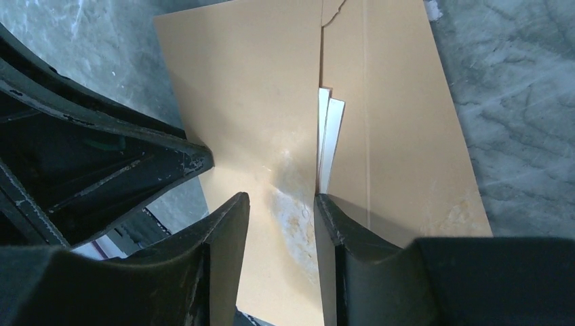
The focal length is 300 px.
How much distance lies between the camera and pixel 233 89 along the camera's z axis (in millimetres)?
149

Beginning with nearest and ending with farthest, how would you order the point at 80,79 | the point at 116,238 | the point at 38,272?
the point at 38,272, the point at 80,79, the point at 116,238

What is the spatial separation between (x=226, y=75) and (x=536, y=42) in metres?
0.122

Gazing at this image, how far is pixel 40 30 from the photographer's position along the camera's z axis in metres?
0.245

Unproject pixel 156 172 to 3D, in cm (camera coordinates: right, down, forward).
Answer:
(-7.0, 0.5, 15.1)

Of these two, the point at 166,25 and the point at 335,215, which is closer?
the point at 335,215

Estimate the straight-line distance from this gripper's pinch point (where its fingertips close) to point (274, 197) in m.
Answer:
0.017

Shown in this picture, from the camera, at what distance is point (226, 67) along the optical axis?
0.146 m

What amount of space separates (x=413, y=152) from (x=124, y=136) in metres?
0.127

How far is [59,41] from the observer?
0.235 meters

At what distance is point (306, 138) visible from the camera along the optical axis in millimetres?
138

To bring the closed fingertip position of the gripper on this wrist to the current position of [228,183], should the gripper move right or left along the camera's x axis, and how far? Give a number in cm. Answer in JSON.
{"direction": "left", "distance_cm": 3.3}

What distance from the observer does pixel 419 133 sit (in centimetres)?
11.1

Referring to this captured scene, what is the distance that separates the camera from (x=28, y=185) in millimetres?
115

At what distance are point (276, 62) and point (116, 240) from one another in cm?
33.8

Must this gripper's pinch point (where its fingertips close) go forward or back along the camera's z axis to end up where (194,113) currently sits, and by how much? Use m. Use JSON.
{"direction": "forward", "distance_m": 0.020}

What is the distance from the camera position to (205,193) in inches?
7.86

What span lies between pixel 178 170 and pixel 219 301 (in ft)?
0.284

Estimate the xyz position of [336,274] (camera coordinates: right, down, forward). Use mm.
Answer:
(11, 28, 74)

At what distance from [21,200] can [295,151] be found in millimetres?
112

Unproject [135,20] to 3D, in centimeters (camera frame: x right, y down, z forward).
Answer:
(-9.4, -8.4, 17.4)

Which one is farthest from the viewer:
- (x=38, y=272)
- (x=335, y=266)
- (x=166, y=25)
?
(x=166, y=25)

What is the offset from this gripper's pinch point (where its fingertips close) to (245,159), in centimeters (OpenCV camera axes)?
(-2.1, -2.0, 1.5)

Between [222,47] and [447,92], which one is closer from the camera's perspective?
[447,92]

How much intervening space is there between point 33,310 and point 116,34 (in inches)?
8.14

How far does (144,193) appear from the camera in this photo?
0.151 m

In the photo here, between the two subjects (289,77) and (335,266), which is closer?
(335,266)
